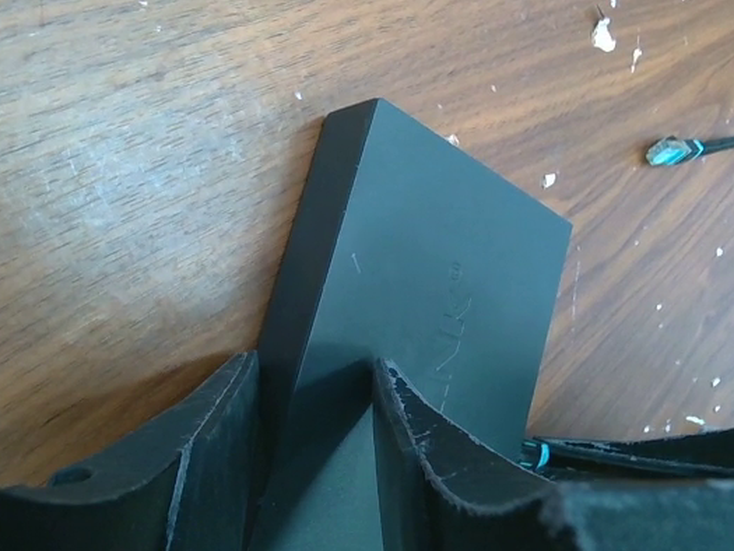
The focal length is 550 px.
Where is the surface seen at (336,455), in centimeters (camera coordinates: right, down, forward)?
(-0.8, 4.8, 14.5)

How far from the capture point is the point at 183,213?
14.1 cm

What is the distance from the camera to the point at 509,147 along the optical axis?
8.66 inches

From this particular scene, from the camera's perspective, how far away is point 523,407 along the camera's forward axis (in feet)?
0.632

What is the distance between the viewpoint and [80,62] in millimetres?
124

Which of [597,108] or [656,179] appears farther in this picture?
[656,179]

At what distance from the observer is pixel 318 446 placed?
0.465ft

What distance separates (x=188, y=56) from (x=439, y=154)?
7.5cm

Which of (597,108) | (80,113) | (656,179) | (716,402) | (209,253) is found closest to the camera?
(80,113)

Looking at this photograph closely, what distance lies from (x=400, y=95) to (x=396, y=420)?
12.3cm

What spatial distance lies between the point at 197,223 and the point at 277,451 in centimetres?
6.3

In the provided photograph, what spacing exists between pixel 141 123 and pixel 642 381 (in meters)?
0.280

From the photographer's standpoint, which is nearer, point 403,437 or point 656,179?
point 403,437

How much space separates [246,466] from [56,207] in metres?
0.074

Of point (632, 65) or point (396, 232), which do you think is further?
point (632, 65)

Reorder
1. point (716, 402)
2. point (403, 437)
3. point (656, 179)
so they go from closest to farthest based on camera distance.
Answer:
point (403, 437), point (656, 179), point (716, 402)

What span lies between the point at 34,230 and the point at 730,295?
400 millimetres

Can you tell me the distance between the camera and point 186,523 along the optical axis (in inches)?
2.96

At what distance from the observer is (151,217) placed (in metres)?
0.136

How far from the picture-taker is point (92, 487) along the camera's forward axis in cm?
6.4

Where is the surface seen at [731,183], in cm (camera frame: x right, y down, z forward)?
(23.5, -5.9, 35.7)

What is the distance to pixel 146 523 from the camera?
60mm

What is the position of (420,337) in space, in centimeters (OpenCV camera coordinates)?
(1.5, 1.8, 16.1)
